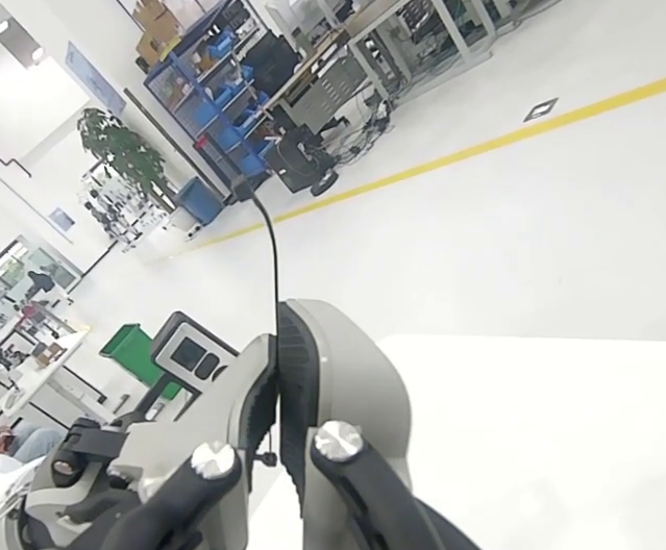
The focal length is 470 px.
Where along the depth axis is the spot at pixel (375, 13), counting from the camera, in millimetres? around 3800 millimetres
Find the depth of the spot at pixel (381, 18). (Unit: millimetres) around 3745 millimetres
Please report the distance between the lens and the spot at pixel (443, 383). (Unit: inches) around 18.6 inches
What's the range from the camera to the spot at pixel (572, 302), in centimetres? around 143.3 centimetres
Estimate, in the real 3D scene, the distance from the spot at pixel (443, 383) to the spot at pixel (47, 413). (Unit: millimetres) around 3002 millimetres
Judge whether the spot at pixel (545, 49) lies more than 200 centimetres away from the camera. yes
